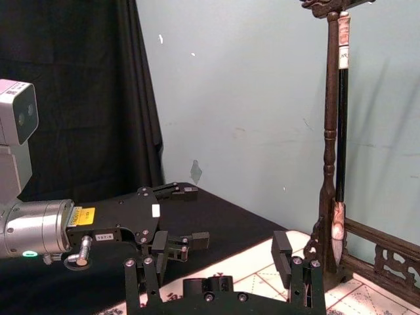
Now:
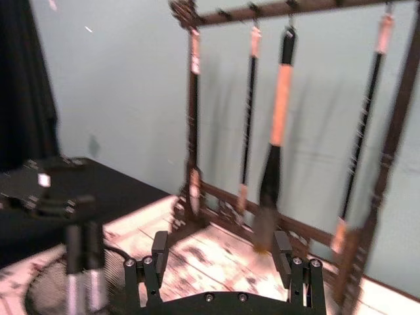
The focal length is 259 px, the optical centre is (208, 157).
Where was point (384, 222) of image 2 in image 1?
out of view
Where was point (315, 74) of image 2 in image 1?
out of view
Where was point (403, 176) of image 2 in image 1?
out of view
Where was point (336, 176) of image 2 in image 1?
out of view
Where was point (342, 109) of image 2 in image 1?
out of view
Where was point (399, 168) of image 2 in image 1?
out of view
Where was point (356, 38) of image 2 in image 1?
out of view
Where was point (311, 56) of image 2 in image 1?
out of view
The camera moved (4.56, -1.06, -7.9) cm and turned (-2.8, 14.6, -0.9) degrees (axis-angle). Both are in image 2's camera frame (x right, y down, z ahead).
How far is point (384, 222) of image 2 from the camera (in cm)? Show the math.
In image 1: out of view, so can't triangulate
Estimated depth ≈ 38.2 cm
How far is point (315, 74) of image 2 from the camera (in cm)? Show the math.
In image 1: out of view, so can't triangulate
Estimated depth ≈ 38.7 cm
